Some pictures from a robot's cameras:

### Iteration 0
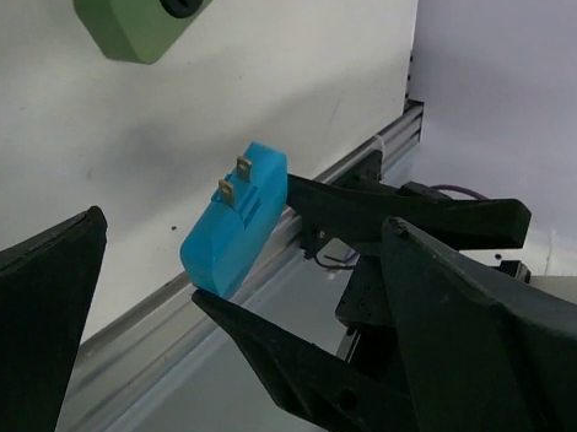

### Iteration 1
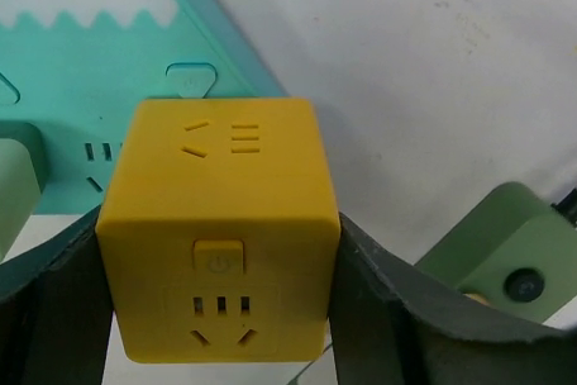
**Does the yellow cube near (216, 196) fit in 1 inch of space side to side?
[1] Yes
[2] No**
2

